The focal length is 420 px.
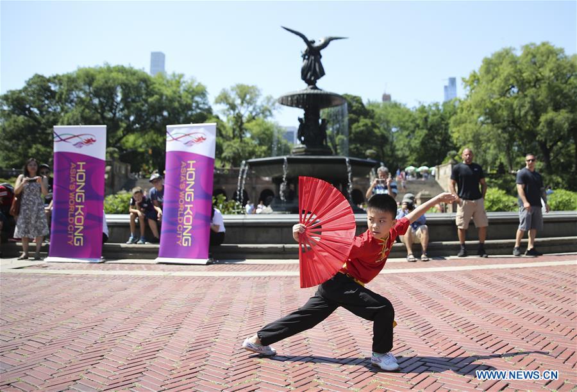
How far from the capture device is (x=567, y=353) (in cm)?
342

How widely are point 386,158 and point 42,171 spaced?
59.5 m

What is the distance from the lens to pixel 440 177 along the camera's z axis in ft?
149

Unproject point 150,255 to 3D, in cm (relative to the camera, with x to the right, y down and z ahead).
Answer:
(-294, 125, 896)

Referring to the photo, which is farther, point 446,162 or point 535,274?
point 446,162

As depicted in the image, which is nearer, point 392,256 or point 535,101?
point 392,256

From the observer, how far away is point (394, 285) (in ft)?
20.0

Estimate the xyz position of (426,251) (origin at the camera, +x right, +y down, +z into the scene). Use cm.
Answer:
(279, 112, 855)

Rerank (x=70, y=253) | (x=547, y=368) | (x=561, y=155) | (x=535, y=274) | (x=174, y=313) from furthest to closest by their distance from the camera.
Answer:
(x=561, y=155)
(x=70, y=253)
(x=535, y=274)
(x=174, y=313)
(x=547, y=368)

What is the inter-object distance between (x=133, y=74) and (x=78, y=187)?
1782 inches

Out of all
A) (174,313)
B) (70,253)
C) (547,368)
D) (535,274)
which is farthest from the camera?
(70,253)

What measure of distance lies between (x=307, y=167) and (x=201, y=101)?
44.5m

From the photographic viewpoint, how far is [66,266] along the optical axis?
325 inches

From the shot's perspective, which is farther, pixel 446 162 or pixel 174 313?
pixel 446 162

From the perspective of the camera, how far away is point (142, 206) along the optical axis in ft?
30.3

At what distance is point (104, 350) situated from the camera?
365cm

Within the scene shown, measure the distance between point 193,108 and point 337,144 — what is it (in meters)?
19.6

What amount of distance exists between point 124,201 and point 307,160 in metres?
5.77

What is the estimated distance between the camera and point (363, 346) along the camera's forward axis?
12.2 feet

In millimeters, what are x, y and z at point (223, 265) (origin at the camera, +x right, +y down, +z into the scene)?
(-1253, 1345, 8109)

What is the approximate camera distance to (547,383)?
9.40 ft

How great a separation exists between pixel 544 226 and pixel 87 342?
9.57m

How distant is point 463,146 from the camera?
42.0 meters
